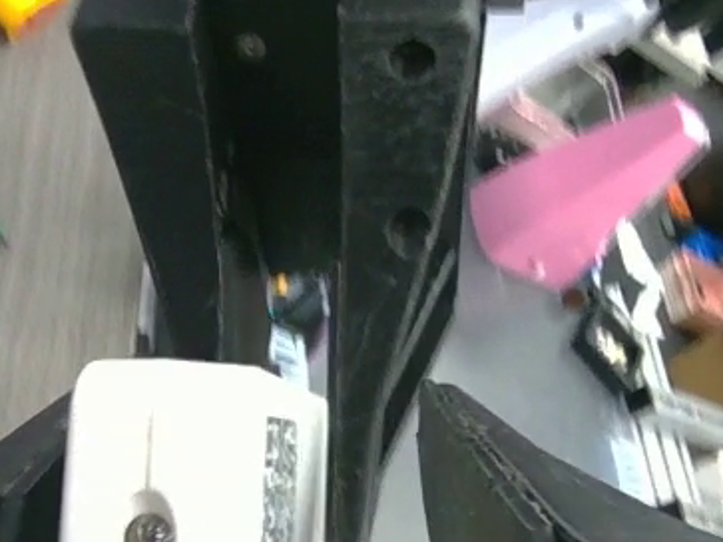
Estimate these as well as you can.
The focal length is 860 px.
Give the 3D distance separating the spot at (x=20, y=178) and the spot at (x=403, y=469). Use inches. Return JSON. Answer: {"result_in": 13.0}
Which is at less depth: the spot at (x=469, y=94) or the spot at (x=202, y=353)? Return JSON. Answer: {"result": "spot at (x=469, y=94)"}
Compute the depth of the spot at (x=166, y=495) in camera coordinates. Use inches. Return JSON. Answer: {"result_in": 3.4}
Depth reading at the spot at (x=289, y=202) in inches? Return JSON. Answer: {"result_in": 7.8}
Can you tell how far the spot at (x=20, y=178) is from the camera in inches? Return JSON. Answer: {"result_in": 20.9}
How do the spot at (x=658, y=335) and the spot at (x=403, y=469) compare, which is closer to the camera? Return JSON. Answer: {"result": "spot at (x=403, y=469)"}
